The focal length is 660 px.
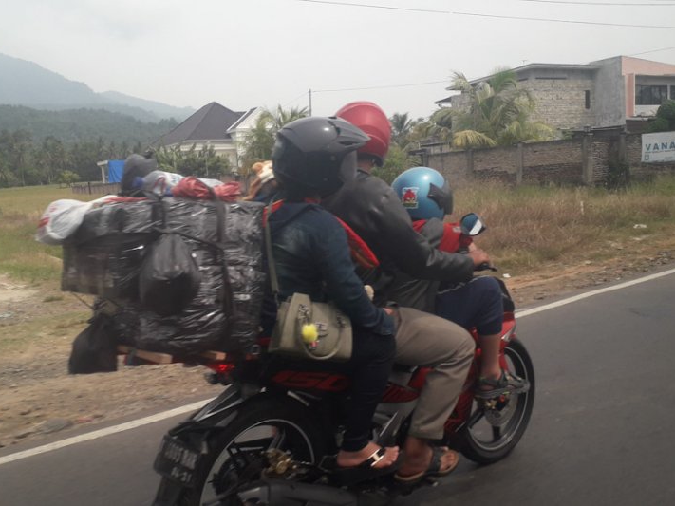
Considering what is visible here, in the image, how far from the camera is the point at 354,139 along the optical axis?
252cm

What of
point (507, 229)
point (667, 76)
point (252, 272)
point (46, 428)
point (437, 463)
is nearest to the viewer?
point (252, 272)

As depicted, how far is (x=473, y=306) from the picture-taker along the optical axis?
303cm

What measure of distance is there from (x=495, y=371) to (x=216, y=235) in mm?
1577

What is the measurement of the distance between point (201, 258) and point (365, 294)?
25.3 inches

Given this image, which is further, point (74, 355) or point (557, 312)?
point (557, 312)

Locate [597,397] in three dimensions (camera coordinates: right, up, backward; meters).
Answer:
(1.68, -0.93, -4.30)

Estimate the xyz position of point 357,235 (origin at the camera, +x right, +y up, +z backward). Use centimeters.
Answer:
(8, 7, -262)

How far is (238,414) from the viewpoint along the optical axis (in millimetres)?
2472

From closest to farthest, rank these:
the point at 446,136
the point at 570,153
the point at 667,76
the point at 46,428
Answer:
the point at 46,428
the point at 570,153
the point at 446,136
the point at 667,76

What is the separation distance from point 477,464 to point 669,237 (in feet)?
30.2

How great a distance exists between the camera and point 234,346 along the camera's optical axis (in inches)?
90.3

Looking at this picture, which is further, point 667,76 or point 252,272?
point 667,76

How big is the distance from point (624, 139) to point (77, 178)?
6487 centimetres

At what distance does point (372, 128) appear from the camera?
9.79 feet

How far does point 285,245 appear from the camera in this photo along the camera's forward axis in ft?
8.00

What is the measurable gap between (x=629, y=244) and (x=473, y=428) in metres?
8.25

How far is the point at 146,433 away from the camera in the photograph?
4012 millimetres

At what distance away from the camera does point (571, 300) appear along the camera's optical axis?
7.03 meters

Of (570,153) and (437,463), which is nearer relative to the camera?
(437,463)

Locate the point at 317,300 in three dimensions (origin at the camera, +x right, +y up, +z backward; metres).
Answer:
(-0.08, -0.18, -2.53)

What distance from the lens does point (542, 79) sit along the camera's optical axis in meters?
38.2

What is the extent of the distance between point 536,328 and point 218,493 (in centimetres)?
413
